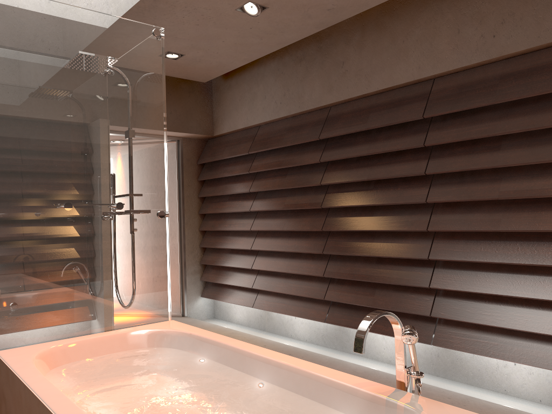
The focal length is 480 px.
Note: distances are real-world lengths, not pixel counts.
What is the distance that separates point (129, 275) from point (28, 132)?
89cm

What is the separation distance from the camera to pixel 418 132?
3291 millimetres

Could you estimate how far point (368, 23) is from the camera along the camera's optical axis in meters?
3.64

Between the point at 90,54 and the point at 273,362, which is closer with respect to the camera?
the point at 273,362

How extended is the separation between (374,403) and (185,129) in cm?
408

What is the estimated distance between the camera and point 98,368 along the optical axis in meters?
2.15

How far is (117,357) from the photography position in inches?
91.2

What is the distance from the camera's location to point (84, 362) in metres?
2.25

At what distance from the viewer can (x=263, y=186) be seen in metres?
4.55

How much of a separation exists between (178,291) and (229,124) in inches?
75.8

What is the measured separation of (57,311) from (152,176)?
34.0 inches

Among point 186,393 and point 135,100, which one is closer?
point 186,393

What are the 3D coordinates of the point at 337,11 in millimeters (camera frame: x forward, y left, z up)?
(3338, -427, 1368)

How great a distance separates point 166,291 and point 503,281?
1982mm

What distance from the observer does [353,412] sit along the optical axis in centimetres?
156

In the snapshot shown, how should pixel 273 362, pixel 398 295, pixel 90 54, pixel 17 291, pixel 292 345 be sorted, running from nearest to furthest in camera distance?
1. pixel 273 362
2. pixel 17 291
3. pixel 90 54
4. pixel 398 295
5. pixel 292 345

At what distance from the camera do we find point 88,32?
2.52 m

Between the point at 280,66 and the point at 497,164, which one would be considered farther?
the point at 280,66

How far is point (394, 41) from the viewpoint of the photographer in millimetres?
3458

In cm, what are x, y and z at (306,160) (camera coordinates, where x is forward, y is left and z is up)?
(407, -26, 39)

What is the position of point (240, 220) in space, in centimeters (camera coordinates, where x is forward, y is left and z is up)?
(491, 37, -14)

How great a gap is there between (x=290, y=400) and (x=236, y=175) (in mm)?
3523

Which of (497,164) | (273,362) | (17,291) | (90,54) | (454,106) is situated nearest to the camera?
(273,362)
